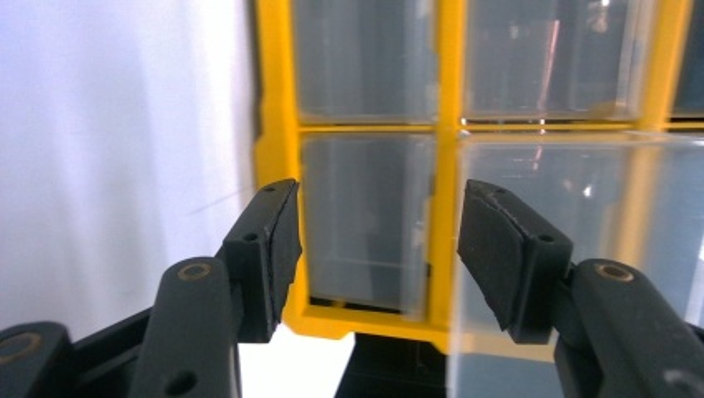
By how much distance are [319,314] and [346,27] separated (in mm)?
175

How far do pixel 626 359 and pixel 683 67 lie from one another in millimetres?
185

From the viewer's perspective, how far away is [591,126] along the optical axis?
0.180 metres

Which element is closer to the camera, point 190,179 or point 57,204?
point 57,204

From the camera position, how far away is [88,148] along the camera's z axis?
0.388ft

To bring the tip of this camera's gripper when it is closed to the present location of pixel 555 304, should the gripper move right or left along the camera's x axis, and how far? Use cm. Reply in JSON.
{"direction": "right", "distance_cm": 3.3}

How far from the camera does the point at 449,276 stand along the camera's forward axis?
0.693 ft

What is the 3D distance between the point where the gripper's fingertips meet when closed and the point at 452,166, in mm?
99

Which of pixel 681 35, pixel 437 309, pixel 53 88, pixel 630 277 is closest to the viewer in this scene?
pixel 630 277

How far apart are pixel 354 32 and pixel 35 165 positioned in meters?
0.153

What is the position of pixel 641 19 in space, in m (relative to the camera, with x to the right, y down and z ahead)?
(0.132, -0.082, 0.163)

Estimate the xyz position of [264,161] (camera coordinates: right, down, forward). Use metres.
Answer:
(-0.051, -0.022, 0.215)

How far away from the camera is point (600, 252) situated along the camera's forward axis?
7.49 inches

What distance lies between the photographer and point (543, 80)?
18.0 cm

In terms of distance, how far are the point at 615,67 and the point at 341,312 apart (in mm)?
202

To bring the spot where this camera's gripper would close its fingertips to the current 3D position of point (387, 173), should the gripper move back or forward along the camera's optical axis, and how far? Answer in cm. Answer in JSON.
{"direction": "forward", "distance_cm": 9.6}

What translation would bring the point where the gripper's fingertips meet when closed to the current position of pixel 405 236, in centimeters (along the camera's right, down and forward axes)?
(2.3, 1.5, 9.8)

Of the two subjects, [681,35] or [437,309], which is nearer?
[681,35]

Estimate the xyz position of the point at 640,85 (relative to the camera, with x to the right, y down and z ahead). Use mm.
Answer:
(137, -54, 169)

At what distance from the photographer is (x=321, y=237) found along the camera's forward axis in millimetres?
231

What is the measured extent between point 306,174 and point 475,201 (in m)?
0.141

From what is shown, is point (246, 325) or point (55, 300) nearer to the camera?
point (246, 325)

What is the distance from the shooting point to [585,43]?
171mm

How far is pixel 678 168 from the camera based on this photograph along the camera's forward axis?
0.173 meters

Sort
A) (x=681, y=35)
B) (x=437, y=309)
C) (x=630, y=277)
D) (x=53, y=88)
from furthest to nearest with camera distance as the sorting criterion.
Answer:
(x=437, y=309), (x=681, y=35), (x=53, y=88), (x=630, y=277)

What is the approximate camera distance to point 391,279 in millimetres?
224

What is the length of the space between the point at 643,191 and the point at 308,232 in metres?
0.184
